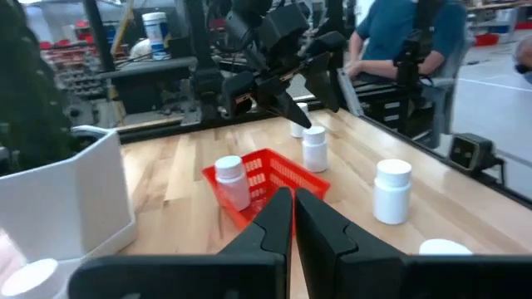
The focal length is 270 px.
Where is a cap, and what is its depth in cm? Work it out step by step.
Pixel: (228, 165)
Edge pixels: (215, 169), (242, 165)
Apparent size = √((242 − 215)² + (169 − 165)²) = 27 px
Physical size ≈ 3.6 cm
Distance from the camera = focal length × physical size / apparent size = 270 × 3.6 / 27 = 36.0 cm
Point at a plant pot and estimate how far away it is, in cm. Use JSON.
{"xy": [67, 216], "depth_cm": 28.0}
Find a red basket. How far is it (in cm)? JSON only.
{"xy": [274, 173], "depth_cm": 41.0}
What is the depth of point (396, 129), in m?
0.895
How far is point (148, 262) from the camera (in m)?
0.034
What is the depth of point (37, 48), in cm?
26.9
